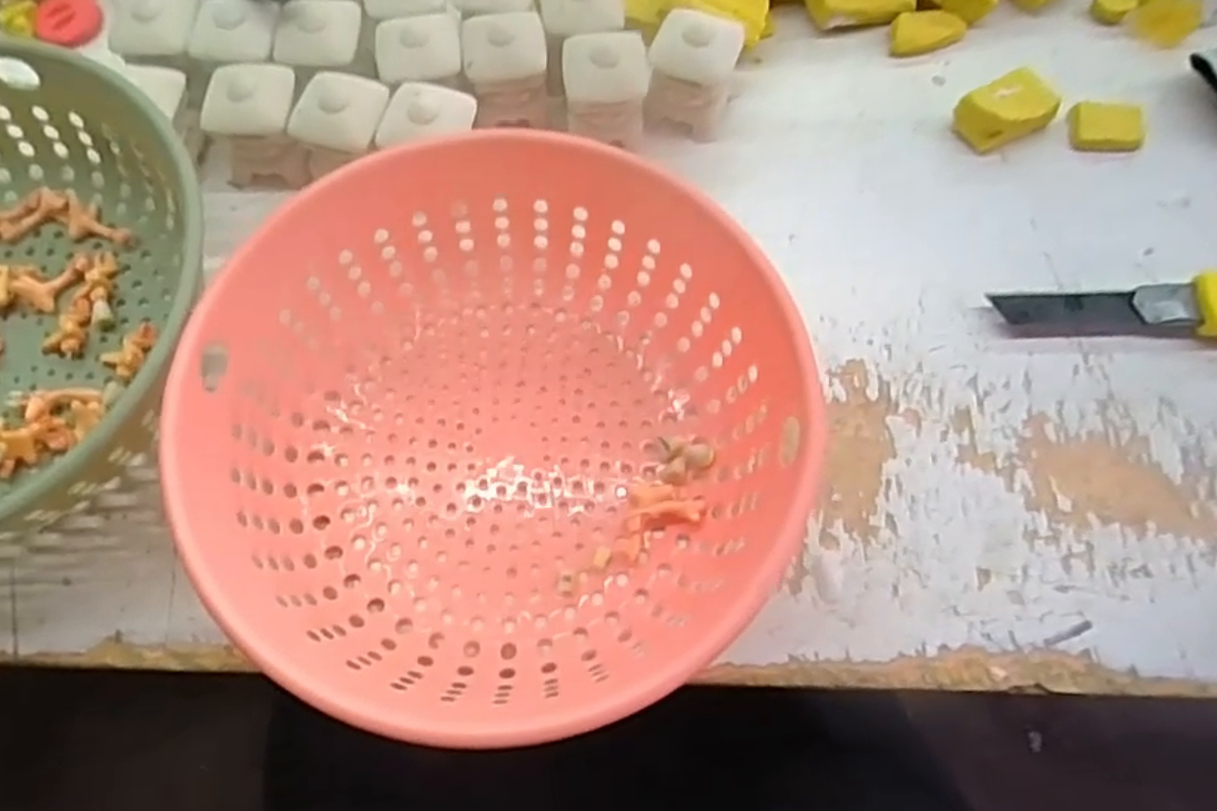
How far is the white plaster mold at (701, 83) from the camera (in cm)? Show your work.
Endpoints: (706, 12), (672, 131)
Real size ≈ 6.2 cm
Size in the image = √((706 - 672)² + (131 - 12)²) = 124 px
Focal length ≈ 830 px
Depth = focal length × real size / size in the image = 830 × 6.2 / 124 = 41.5 cm
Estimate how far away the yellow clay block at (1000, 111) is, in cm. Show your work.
Endpoints: (956, 135), (1052, 88)
Real size ≈ 5.5 cm
Size in the image = √((1052 - 956)² + (135 - 88)²) = 107 px
Depth = focal length × real size / size in the image = 830 × 5.5 / 107 = 42.7 cm
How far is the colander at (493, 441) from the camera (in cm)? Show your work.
Endpoints: (158, 441), (823, 441)
Real size ≈ 26.4 cm
Size in the image = 823 - 158 = 665 px
Depth = focal length × real size / size in the image = 830 × 26.4 / 665 = 33.0 cm
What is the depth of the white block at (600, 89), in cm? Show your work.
Endpoints: (624, 30), (624, 148)
Real size ≈ 5.8 cm
Size in the image = 148 - 30 = 118 px
Depth = focal length × real size / size in the image = 830 × 5.8 / 118 = 40.8 cm
